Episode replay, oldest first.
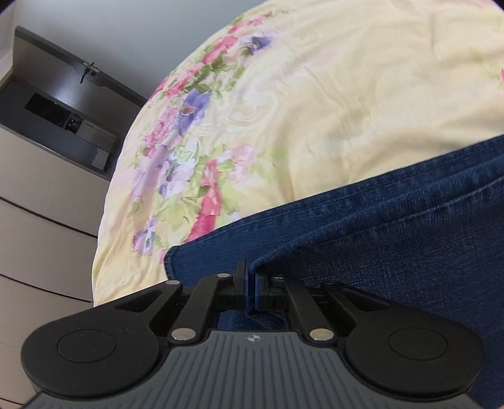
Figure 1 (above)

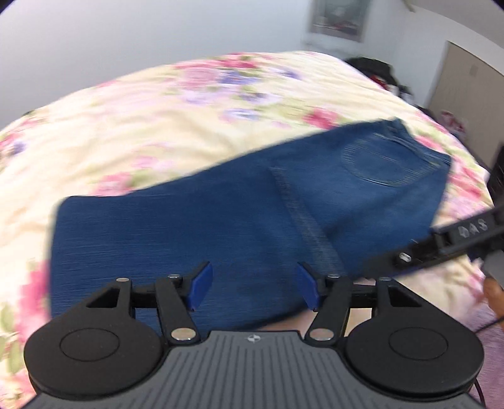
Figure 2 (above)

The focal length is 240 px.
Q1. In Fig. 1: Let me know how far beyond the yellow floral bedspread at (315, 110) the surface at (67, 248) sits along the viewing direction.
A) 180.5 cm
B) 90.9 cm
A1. B

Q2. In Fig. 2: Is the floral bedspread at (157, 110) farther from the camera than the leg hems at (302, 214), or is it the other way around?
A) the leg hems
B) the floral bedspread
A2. B

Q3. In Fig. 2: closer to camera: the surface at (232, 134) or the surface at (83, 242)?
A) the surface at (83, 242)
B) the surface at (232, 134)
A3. A

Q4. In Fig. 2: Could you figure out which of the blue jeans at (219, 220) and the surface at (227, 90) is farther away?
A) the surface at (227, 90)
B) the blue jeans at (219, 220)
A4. A

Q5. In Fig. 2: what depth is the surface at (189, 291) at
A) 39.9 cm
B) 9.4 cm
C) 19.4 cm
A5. B

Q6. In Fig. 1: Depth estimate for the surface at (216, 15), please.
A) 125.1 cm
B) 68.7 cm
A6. A

